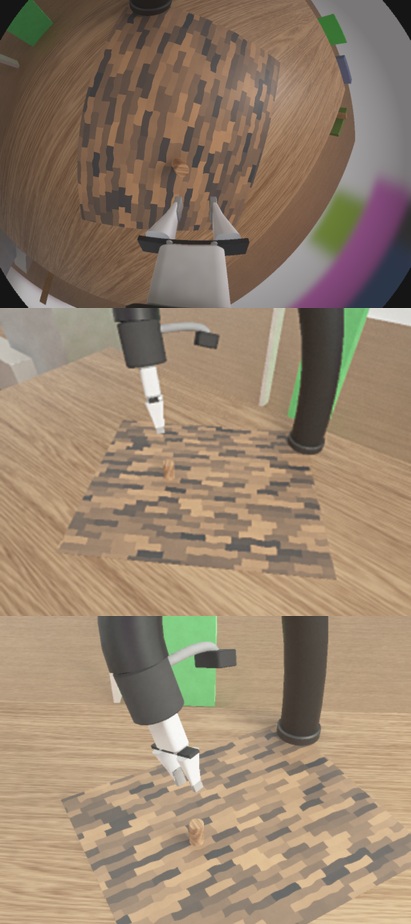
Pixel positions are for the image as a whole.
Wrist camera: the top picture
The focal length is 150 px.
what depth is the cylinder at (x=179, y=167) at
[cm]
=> About 23.6 cm
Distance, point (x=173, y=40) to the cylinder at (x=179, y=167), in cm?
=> About 24.1 cm
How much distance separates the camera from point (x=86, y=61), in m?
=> About 0.166 m
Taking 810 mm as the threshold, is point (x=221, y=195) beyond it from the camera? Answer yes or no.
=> No
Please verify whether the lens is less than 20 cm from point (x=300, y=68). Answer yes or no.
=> No
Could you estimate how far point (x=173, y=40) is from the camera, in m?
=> About 0.216 m
